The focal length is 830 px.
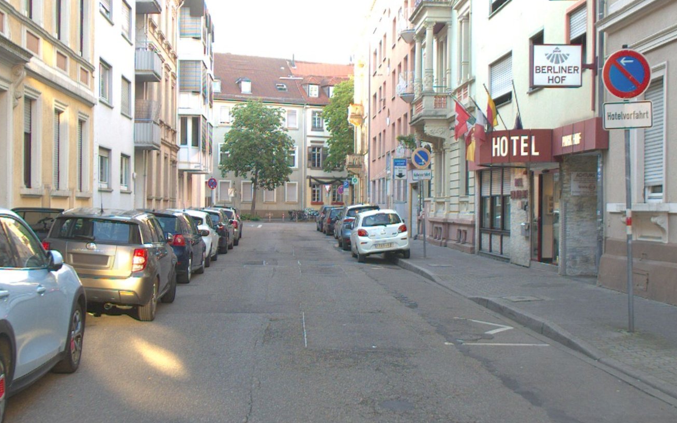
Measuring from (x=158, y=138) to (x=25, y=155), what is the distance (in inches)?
596

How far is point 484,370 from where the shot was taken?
8.48 m

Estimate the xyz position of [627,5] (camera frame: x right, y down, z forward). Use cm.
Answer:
(501, -340, 1465)

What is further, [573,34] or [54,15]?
[54,15]

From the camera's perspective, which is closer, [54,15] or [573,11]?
[573,11]

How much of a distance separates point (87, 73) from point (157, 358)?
17.3 m

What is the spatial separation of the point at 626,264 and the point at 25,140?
1272 cm

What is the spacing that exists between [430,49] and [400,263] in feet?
30.5

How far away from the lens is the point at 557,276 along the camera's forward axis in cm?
1789

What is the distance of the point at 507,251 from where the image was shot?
77.5 feet

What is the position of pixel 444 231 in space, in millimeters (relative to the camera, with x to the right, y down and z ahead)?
(3889, 712, 30858)

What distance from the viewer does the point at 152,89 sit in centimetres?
3648

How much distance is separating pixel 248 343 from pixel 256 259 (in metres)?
15.8

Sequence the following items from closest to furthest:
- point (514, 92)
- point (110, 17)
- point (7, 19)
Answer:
point (7, 19)
point (514, 92)
point (110, 17)

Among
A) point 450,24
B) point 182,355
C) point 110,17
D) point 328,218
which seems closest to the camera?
point 182,355

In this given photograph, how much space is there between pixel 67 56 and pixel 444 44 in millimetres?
15827

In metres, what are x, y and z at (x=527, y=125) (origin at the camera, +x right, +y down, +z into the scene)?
(4.83, -2.09, 21.55)

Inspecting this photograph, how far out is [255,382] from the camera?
7322 mm

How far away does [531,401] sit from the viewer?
7.07 meters

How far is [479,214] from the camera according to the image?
26378mm

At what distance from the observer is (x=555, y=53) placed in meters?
16.7

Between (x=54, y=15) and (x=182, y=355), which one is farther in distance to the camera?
(x=54, y=15)

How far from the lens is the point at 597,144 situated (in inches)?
636
